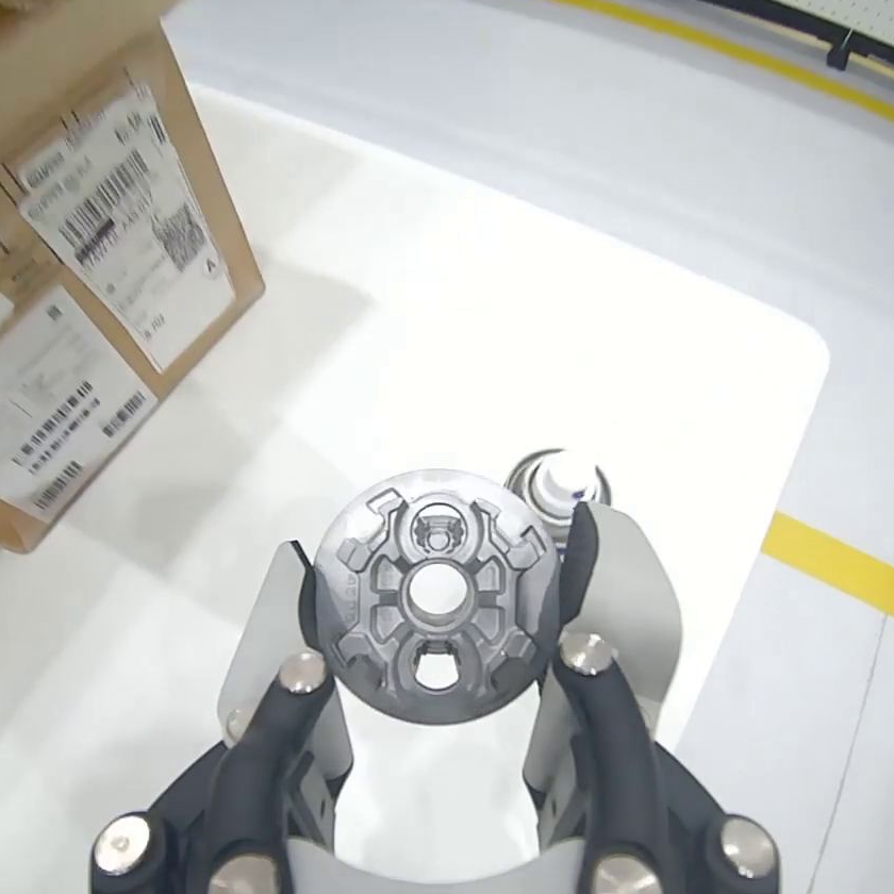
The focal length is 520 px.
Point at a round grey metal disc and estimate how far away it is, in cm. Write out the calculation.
Position in the image: (453, 659)
Edge pixels: (436, 469), (436, 723)
Size in the image = 723 − 469 = 254 px
Physical size ≈ 5.5 cm
Depth = focal length × physical size / size in the image = 520 × 5.5 / 254 = 11.3 cm
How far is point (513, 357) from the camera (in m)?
0.335
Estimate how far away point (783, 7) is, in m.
1.507
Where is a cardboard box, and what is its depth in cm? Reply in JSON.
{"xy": [22, 249], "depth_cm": 19.8}
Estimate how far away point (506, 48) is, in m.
1.471
